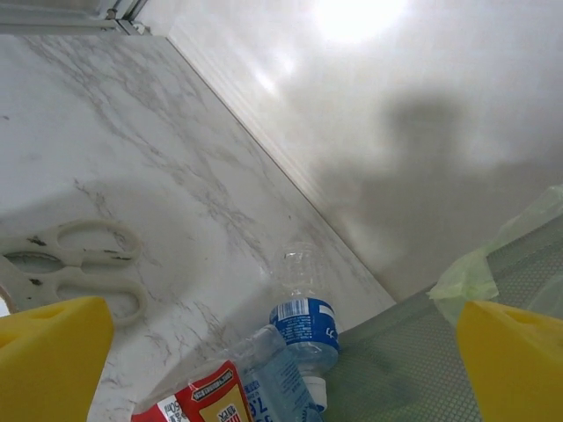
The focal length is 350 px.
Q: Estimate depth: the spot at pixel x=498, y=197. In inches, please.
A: 20.8 in.
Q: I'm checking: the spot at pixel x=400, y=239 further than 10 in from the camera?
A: Yes.
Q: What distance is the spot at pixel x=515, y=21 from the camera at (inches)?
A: 16.7 in.
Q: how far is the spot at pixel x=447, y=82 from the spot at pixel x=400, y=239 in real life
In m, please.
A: 0.263 m.
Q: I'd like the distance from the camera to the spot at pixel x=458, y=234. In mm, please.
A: 571 mm.
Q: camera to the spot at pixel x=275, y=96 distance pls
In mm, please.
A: 539 mm.
